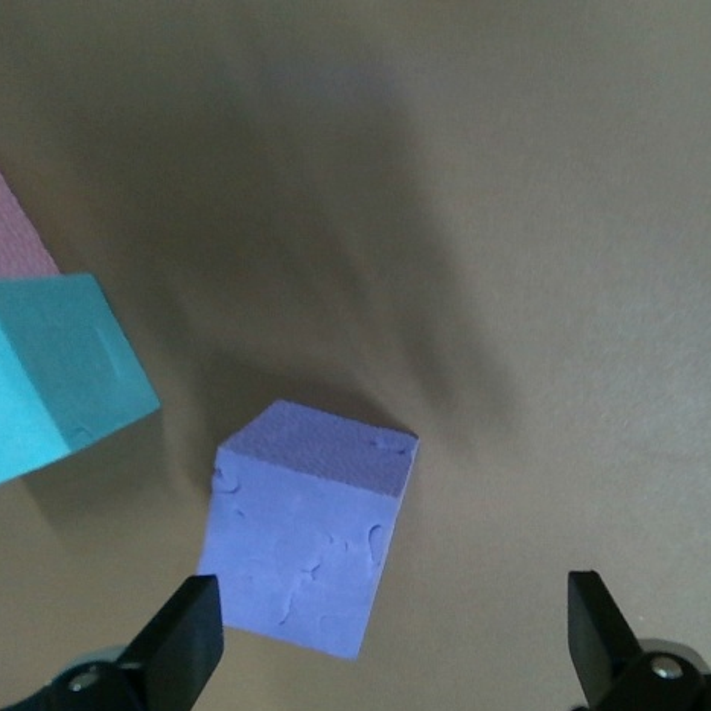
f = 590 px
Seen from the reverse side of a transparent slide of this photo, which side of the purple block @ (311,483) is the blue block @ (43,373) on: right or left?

right

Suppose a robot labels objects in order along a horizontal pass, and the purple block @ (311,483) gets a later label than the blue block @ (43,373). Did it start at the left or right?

left

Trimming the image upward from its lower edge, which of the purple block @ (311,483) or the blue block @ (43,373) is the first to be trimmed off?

the purple block

